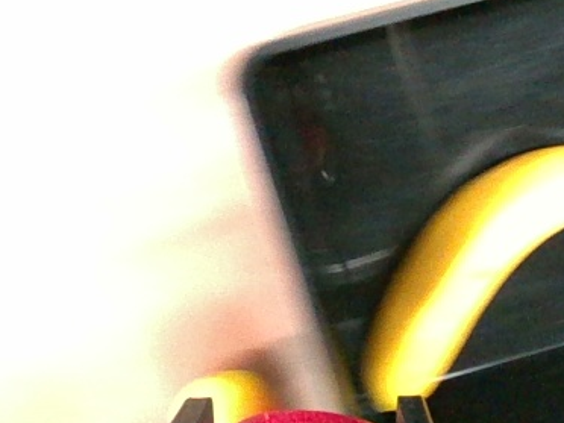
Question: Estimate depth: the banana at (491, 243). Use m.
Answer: 0.271 metres

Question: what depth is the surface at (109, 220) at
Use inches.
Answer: 12.0 inches

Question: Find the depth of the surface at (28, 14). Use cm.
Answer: 26.4 centimetres

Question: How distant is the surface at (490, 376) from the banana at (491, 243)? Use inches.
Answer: 4.5 inches

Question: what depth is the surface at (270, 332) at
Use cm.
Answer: 33.4 centimetres

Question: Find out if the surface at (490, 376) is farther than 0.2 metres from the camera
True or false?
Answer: true

